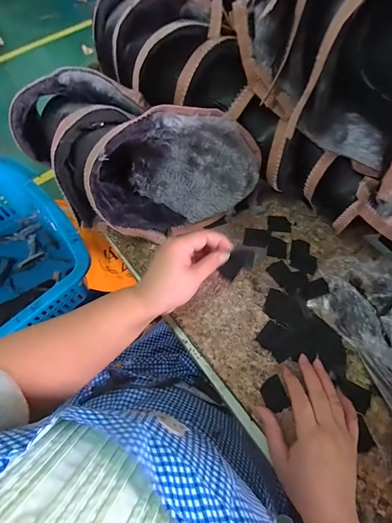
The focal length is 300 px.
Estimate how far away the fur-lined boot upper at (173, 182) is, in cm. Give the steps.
Endpoints: (84, 174), (260, 174)
Real size ≈ 24.1 cm
Size in the image = 260 - 84 = 176 px
Depth = focal length × real size / size in the image = 300 × 24.1 / 176 = 41.1 cm
